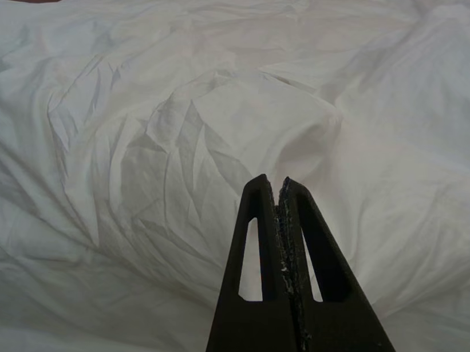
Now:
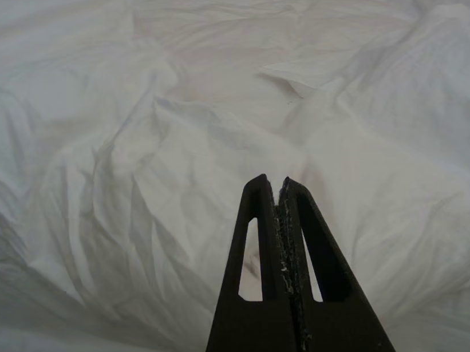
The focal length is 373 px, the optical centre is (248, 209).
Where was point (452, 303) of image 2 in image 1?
[452, 302]
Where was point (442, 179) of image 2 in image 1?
[441, 178]
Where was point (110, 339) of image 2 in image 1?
[110, 339]
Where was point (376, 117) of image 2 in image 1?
[376, 117]
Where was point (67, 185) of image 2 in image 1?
[67, 184]
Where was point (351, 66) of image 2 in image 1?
[351, 66]
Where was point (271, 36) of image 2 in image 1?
[271, 36]
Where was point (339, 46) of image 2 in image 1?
[339, 47]
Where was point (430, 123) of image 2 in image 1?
[429, 122]
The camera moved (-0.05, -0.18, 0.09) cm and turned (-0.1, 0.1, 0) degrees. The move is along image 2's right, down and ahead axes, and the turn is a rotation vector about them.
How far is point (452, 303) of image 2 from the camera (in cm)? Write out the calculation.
In image 1: (452, 302)
Lens distortion: small
Without the rotation = (452, 302) rotated by (0.1, -0.1, 0) degrees = (451, 301)
Disparity in y = 301 - 303 = -2 px, too small to triangulate
Depth ~ 40.2 cm
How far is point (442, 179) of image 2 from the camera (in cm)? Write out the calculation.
In image 1: (441, 178)
Lens distortion: small
Without the rotation = (441, 178) rotated by (0.1, -0.1, 0) degrees = (440, 177)
Disparity in x = 440 - 442 = -2 px, too small to triangulate
Depth ~ 34.8 cm
